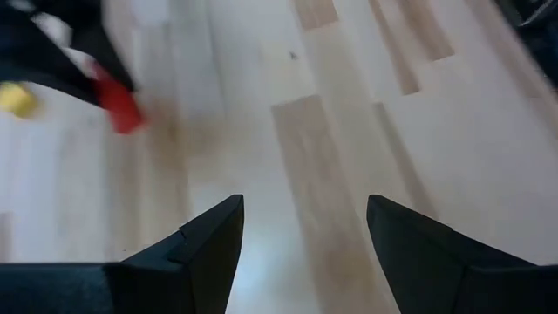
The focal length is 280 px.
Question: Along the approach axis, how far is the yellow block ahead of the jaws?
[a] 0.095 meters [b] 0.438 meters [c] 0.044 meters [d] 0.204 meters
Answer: [d]

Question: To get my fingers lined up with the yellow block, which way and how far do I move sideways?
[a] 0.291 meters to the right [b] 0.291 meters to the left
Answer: [b]

